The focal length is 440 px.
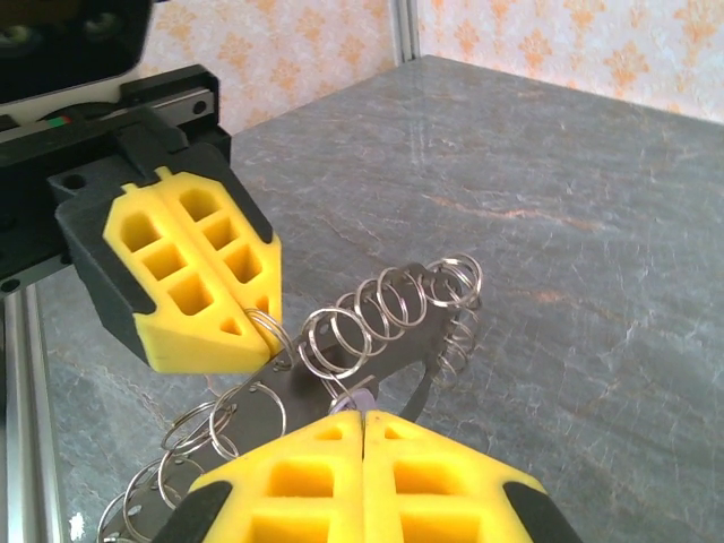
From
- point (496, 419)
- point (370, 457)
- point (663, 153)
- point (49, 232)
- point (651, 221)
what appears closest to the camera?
point (370, 457)

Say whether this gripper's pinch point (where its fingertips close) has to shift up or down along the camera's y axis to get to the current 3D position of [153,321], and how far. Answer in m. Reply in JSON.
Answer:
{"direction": "up", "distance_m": 0.021}

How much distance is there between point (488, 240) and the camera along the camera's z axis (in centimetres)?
40.8

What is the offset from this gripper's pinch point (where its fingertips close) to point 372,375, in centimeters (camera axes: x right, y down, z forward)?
(0.2, 0.1, 5.5)

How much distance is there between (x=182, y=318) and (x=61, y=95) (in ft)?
0.265

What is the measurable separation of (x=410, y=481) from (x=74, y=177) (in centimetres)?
12.3

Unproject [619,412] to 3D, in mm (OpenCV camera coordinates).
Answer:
(156, 89, 270)

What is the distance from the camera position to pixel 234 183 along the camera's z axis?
0.146 metres

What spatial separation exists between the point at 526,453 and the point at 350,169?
0.388 meters

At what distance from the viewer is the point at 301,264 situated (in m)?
0.428

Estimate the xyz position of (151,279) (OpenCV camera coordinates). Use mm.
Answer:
(-60, 3, 122)

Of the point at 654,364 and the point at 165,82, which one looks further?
the point at 654,364

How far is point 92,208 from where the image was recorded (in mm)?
121

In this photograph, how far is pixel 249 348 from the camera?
0.131 meters

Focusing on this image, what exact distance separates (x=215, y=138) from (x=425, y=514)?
0.168 meters

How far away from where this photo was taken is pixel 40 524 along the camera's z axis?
28.0cm

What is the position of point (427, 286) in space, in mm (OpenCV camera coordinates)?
(23, 7, 166)

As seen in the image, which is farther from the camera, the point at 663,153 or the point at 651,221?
the point at 663,153

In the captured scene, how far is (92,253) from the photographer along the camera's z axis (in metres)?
0.117

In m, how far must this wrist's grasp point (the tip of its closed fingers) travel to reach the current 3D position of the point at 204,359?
0.063

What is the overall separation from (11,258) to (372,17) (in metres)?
0.824

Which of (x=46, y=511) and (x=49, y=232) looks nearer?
(x=49, y=232)

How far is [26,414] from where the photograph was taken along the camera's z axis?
345mm

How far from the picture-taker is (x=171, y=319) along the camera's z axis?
12.2cm

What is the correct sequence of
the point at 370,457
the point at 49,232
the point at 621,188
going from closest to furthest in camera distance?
the point at 370,457
the point at 49,232
the point at 621,188

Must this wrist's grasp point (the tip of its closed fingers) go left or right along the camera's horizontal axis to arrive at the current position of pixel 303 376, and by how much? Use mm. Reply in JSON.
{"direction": "left", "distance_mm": 20}

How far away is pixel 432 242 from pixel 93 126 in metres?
0.322
